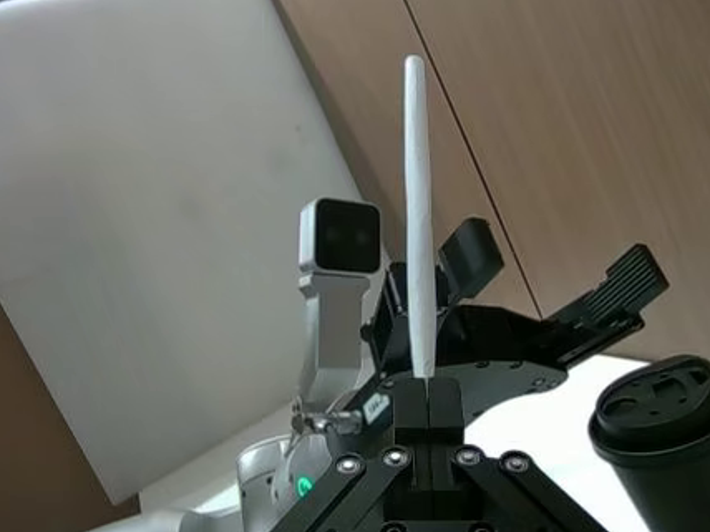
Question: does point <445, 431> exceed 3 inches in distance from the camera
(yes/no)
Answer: yes

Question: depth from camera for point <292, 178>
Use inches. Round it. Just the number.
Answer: 40

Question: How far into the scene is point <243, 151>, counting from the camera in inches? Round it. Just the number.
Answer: 39

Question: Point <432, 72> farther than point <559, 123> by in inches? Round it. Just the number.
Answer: 6

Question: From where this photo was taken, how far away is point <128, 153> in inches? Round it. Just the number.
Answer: 36

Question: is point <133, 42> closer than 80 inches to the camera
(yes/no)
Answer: yes

